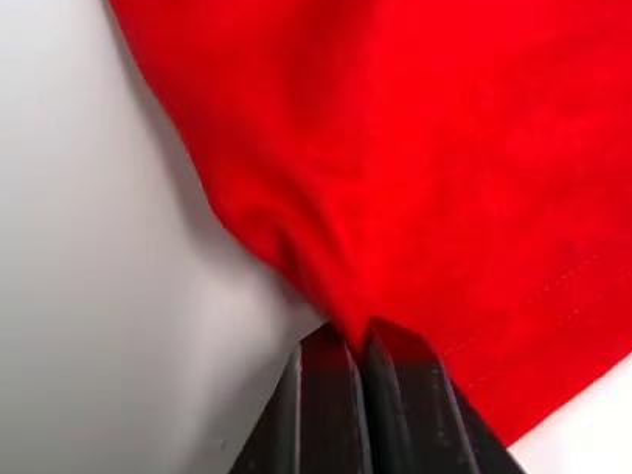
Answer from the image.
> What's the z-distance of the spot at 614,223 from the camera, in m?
Roughly 0.114 m.
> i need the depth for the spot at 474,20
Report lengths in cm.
I'd say 11.9 cm.
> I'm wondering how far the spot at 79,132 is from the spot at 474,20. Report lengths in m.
Looks like 0.075 m.
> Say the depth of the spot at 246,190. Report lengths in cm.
Depth: 9.2 cm.
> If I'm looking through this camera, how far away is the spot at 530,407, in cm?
The camera is 10.1 cm from the spot at 530,407.
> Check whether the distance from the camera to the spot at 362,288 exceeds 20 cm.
No.
